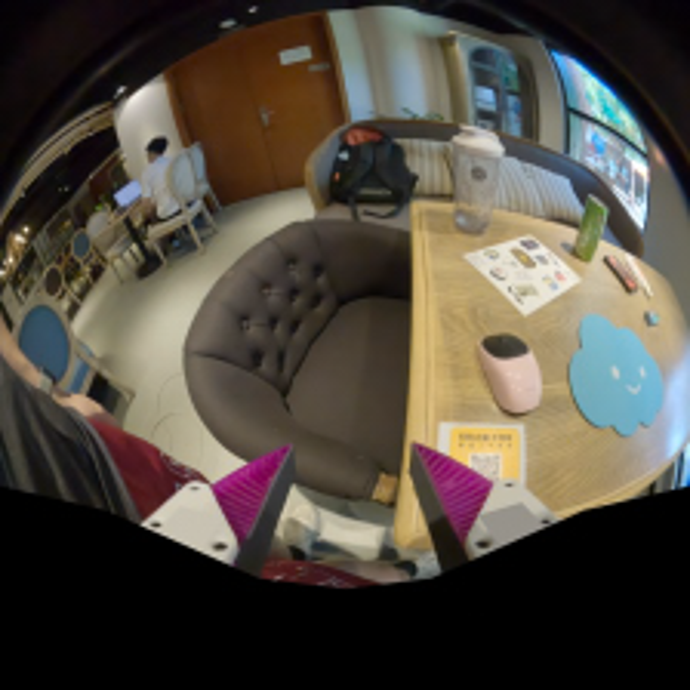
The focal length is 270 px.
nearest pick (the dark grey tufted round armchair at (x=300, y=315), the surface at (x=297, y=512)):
dark grey tufted round armchair at (x=300, y=315)
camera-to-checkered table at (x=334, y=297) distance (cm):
can't see any checkered table
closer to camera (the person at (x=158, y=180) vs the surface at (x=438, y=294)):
surface at (x=438, y=294)
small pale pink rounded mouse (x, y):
(x=509, y=374)
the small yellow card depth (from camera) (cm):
23.2
